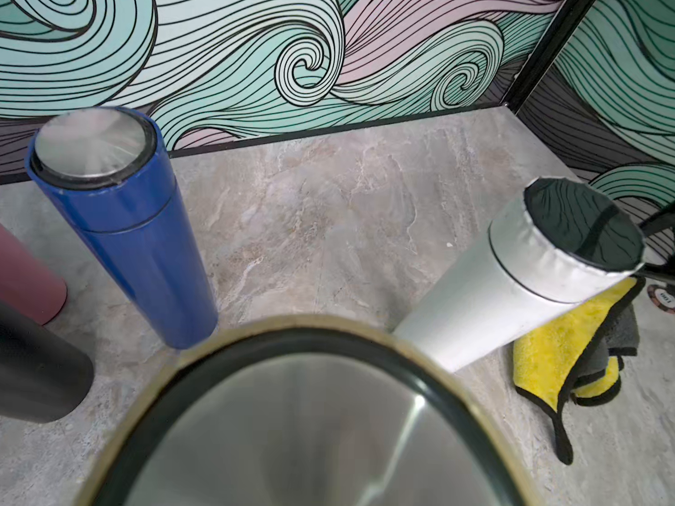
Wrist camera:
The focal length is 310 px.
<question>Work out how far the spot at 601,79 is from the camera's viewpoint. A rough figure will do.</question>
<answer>Close to 589 millimeters.</answer>
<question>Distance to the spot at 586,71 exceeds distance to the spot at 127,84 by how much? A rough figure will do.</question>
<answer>It's 216 millimeters farther away.</answer>
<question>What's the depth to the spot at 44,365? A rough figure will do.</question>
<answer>Its depth is about 214 millimeters.</answer>
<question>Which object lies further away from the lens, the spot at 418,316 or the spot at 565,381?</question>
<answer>The spot at 565,381 is further.</answer>
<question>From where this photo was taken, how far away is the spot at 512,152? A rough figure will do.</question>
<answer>Somewhere near 602 millimeters.</answer>
